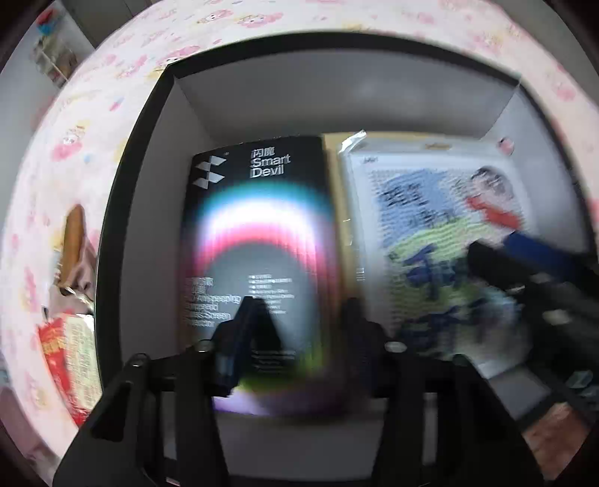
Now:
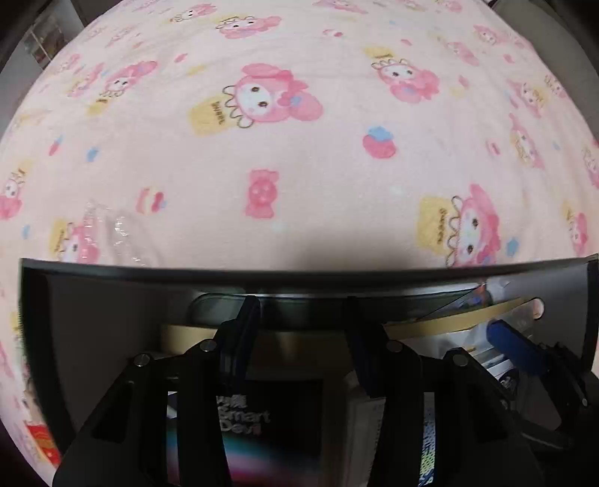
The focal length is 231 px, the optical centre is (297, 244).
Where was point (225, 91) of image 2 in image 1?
hidden
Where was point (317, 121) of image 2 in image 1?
hidden
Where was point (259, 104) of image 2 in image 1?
hidden
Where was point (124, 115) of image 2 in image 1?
hidden
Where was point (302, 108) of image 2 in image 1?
hidden
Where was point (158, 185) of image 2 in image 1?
hidden
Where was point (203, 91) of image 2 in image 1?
hidden
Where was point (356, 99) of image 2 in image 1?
hidden
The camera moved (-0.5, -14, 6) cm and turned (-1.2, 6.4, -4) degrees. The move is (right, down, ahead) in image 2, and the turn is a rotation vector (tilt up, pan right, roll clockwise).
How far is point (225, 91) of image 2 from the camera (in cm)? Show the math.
In image 1: hidden, so can't triangulate
Depth ≈ 15.5 cm
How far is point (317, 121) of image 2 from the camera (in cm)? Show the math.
In image 1: hidden, so can't triangulate
Depth ≈ 15.4 cm
